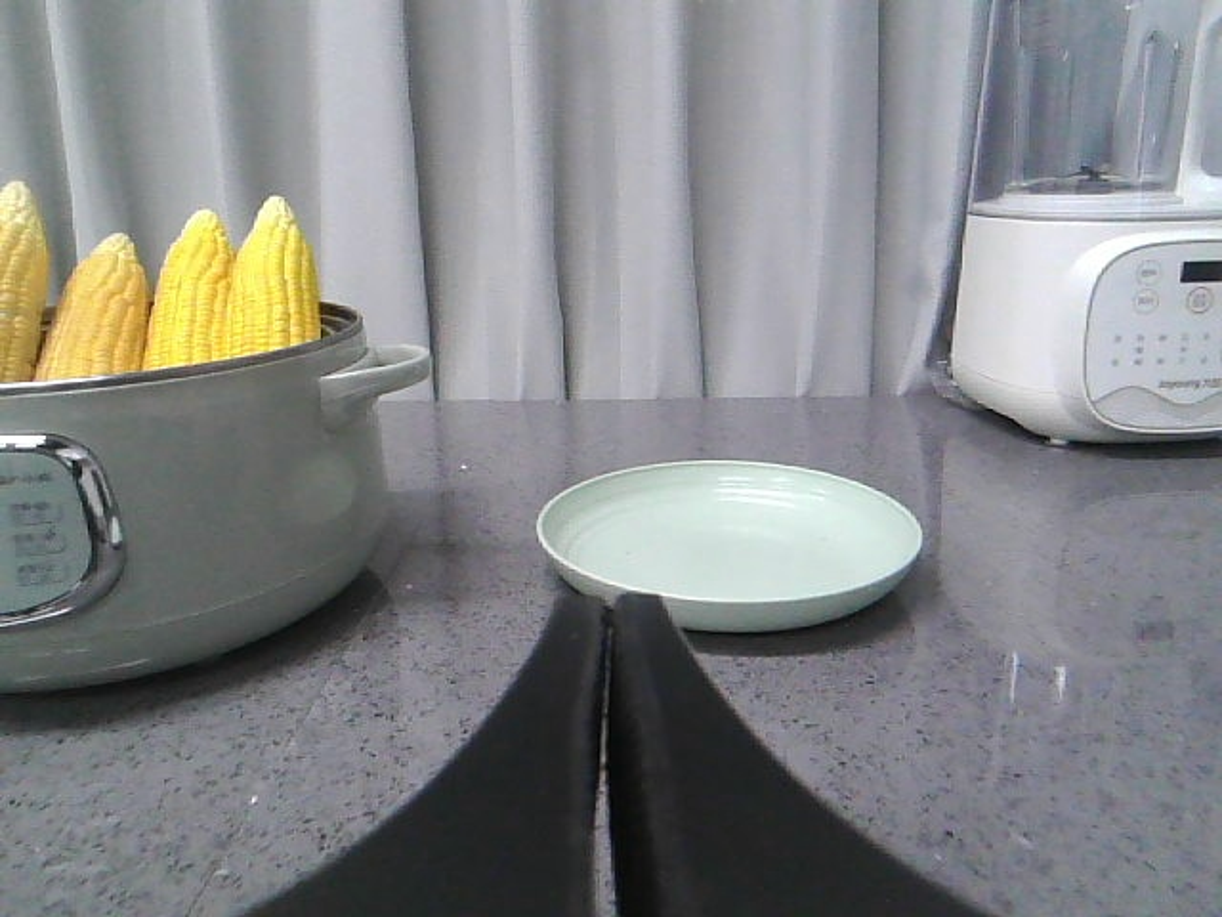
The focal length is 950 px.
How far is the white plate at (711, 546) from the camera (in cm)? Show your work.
Actual size ≈ 18.7 cm
Edge pixels: (545, 546), (919, 546)
Apparent size = 919 - 545 = 374 px
Depth = focal length × actual size / apparent size = 950 × 18.7 / 374 = 47.5 cm
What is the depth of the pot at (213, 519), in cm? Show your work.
Actual size ≈ 12.0 cm
Edge pixels: (176, 367), (244, 641)
Apparent size = √((244 - 176)² + (641 - 367)²) = 282 px
Depth = focal length × actual size / apparent size = 950 × 12.0 / 282 = 40.4 cm
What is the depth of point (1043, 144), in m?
0.766
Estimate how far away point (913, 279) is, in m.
0.864
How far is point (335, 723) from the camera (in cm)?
37.6
